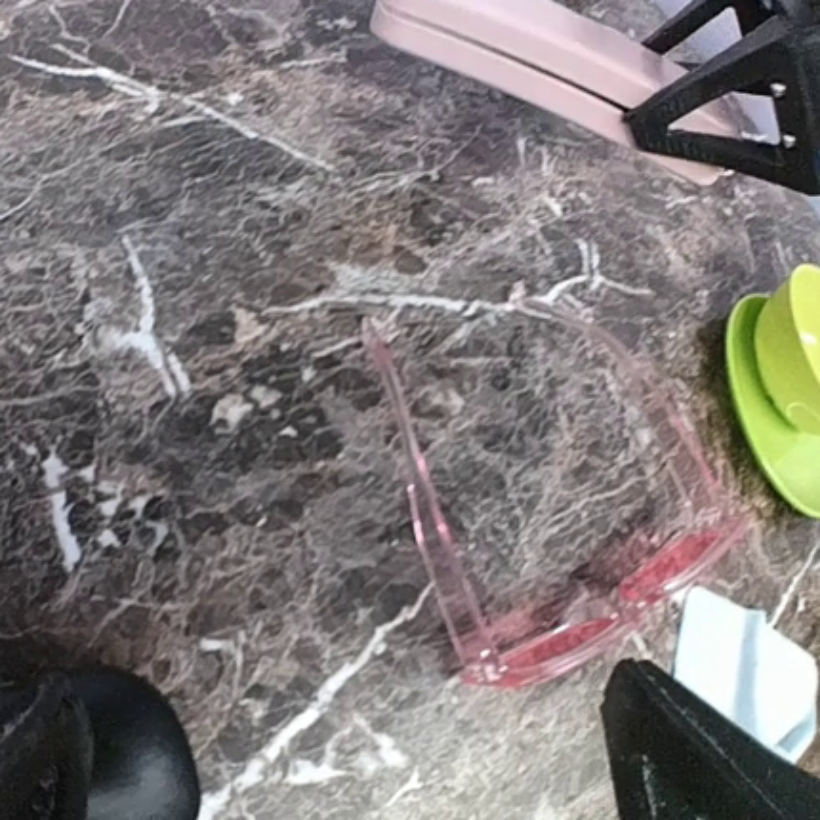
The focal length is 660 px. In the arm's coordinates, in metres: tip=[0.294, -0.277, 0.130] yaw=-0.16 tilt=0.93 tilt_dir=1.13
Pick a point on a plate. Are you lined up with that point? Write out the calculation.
Plate: pixel (811, 468)
Going straight down, the gripper lands at: (220, 687)
Offset right in the picture: about 0.353 m
Offset up in the picture: about 0.095 m
Picture right, in the arm's axes = (cos(yaw), sin(yaw)) = (cos(-0.16), sin(-0.16)) = (0.987, -0.159)
Picture up, in the arm's axes = (-sin(yaw), cos(yaw)) = (0.159, 0.987)
Move = offset right * picture right + offset up * picture up = 0.353 * (0.987, -0.159) + 0.095 * (0.159, 0.987) = (0.364, 0.038) m
New position = tip + move = (0.294, -0.277) + (0.364, 0.038) = (0.658, -0.239) m
Length of the move = sqrt(0.364^2 + 0.038^2) = 0.366 m
Lined up (within 0.02 m)? 0.366 >= 0.02, so no
